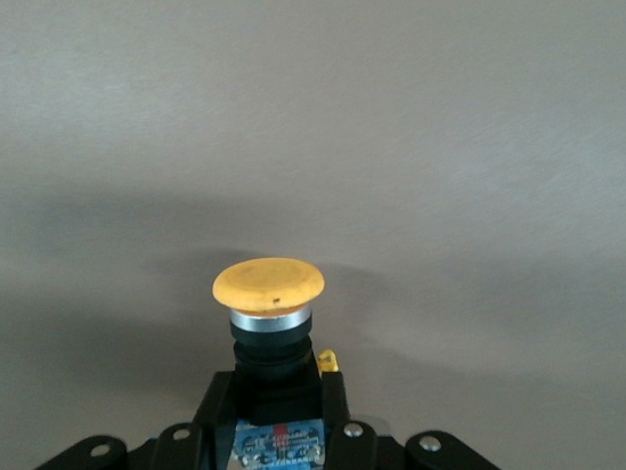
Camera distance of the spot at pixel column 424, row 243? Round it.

21 centimeters, roughly.

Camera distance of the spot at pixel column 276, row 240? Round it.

21 centimeters, roughly.

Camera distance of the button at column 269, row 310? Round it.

14 centimeters, roughly.

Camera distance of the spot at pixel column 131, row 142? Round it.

21 centimeters, roughly.

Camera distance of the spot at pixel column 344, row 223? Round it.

21 centimeters, roughly.

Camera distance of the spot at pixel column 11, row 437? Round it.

22 centimeters, roughly.

